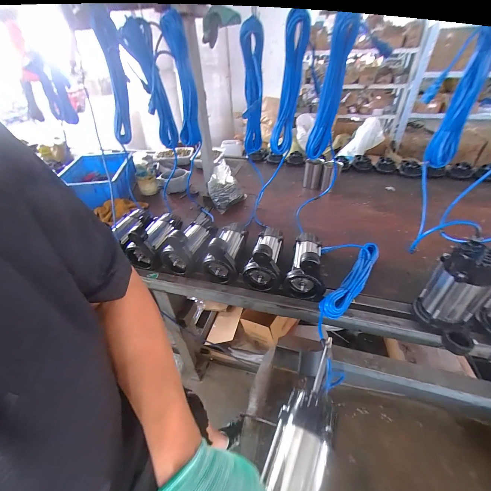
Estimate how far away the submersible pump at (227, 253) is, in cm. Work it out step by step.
Opposite edges: (234, 223), (219, 283)
Physical size: about 21.4 cm
Size in pixels = sqrt((234 - 219)^2 + (283 - 223)^2) = 62 px
Focal length: about 240 px
Distance from the camera = focal length * physical size / size in pixels = 240 * 21.4 / 62 = 82.8 cm
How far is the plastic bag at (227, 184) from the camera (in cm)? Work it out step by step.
Opposite edges: (216, 164), (239, 202)
Physical size: about 20.7 cm
Size in pixels = sqrt((239 - 216)^2 + (202 - 164)^2) = 44 px
Distance from the camera = focal length * physical size / size in pixels = 240 * 20.7 / 44 = 112.9 cm
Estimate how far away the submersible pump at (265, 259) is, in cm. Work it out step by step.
Opposite edges: (267, 227), (262, 291)
Physical size: about 21.5 cm
Size in pixels = sqrt((267 - 262)^2 + (291 - 227)^2) = 64 px
Distance from the camera = focal length * physical size / size in pixels = 240 * 21.5 / 64 = 80.6 cm
